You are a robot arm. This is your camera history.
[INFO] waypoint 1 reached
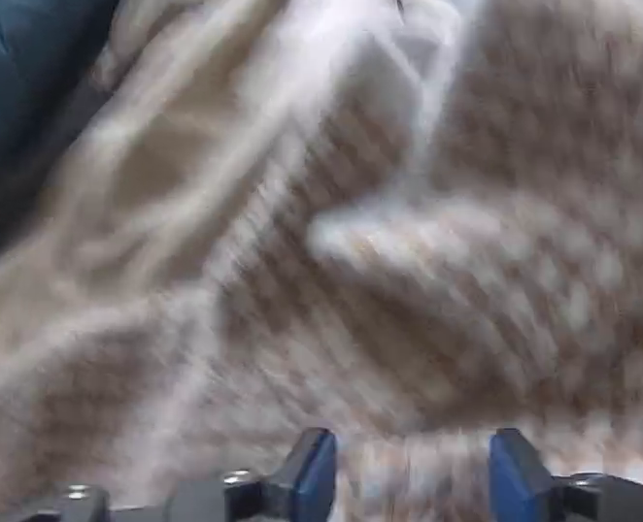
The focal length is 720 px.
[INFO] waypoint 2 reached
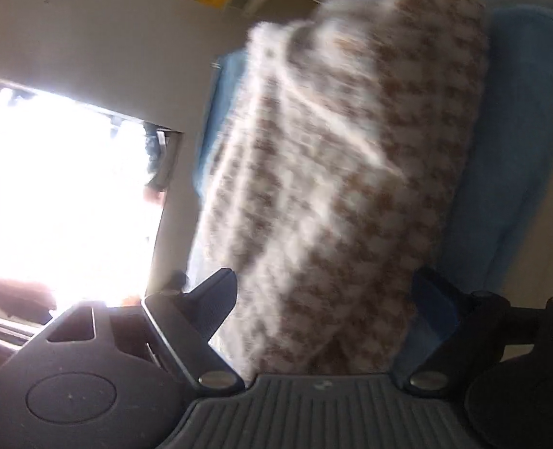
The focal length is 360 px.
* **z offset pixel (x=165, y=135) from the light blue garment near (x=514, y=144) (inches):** 76.1
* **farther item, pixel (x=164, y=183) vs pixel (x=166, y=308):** pixel (x=164, y=183)
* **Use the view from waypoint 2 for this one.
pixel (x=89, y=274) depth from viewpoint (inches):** 107.3
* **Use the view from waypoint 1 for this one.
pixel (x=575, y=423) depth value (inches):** 7.4
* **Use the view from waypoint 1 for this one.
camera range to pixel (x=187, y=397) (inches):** 10.8
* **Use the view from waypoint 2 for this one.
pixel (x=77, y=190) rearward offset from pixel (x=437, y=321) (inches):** 96.2
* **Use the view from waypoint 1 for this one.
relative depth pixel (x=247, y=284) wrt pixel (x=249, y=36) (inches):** -8.6
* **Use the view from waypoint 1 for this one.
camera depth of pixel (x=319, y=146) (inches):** 10.8
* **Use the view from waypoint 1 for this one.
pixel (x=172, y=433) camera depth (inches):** 10.7
